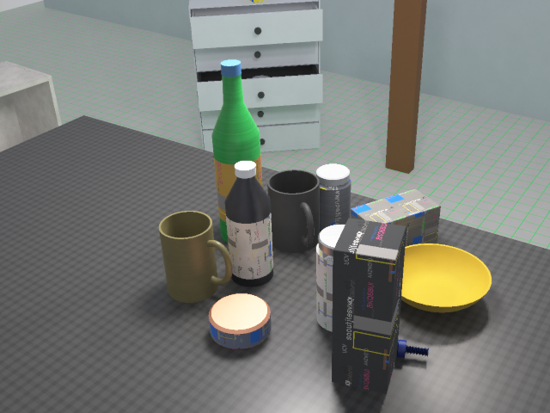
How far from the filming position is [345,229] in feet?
2.529

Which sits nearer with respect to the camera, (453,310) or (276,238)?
(453,310)

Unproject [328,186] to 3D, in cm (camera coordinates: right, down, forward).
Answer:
(8.8, -3.3, 108.6)

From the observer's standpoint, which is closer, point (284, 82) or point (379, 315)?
point (379, 315)

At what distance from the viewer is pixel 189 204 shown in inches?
48.65

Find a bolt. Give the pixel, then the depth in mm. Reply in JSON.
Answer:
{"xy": [408, 349], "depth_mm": 861}

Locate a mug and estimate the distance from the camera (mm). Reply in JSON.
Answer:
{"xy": [192, 256], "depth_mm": 943}

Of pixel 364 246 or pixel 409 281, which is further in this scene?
pixel 409 281

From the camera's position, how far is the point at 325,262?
33.79 inches

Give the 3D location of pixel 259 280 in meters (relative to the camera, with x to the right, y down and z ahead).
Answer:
(-0.024, 0.113, 1.008)

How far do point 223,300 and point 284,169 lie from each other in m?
1.859

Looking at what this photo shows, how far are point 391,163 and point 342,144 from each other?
1.035 feet

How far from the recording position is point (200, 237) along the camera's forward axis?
0.935m

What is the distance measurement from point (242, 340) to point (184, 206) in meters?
0.413

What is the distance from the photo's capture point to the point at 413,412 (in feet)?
2.592

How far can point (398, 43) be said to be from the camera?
2.458 metres

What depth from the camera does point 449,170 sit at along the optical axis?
269.6 centimetres

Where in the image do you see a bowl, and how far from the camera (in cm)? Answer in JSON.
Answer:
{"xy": [443, 278], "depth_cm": 100.7}

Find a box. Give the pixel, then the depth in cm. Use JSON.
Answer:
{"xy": [367, 303], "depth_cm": 75.6}

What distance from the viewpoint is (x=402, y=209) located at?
41.39 inches

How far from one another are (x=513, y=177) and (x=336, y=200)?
5.745ft
